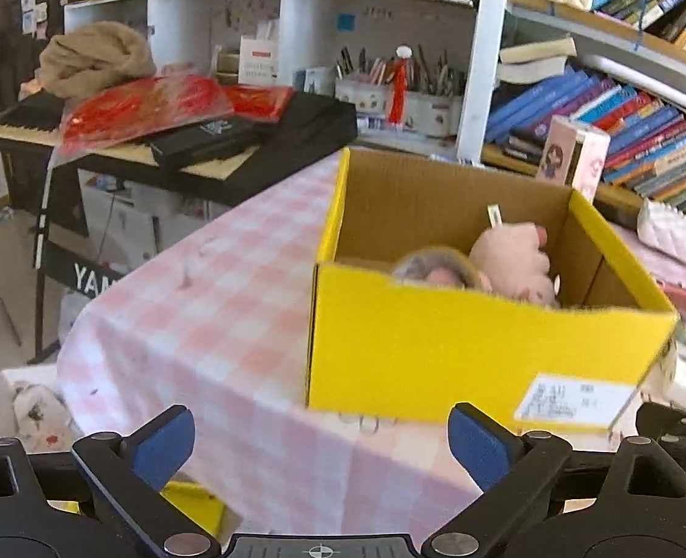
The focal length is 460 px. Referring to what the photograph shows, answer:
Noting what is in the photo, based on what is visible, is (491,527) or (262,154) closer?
(491,527)

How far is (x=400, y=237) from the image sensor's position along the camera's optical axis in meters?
0.462

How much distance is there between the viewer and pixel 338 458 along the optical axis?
0.298 meters

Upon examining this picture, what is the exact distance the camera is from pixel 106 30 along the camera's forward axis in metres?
0.926

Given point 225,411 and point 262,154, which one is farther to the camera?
point 262,154

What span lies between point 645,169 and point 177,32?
1.135 m

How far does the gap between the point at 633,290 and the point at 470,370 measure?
149 mm

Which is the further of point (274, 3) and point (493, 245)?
point (274, 3)

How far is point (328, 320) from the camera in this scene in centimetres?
25.9

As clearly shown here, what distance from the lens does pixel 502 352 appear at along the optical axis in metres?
0.263

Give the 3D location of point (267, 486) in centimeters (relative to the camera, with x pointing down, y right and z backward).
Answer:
(17.8, -6.4, -36.0)

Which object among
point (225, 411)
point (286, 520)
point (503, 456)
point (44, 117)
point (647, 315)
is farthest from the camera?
point (44, 117)

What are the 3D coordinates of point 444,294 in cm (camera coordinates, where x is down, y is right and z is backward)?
(0.8, 5.5, -24.2)

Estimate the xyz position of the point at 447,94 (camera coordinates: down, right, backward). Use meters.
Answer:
(-0.390, 0.222, -0.897)

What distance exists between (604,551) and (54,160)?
0.867 metres

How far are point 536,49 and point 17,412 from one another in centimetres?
145.8

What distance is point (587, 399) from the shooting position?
282 mm

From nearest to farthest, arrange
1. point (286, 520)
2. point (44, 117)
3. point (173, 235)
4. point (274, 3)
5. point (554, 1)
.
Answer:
point (286, 520)
point (554, 1)
point (44, 117)
point (274, 3)
point (173, 235)

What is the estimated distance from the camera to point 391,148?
889 millimetres

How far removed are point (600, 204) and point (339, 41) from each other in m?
0.713

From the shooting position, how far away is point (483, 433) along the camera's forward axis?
110 mm

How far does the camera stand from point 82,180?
1352 millimetres

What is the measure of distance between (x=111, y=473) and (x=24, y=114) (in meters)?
1.201
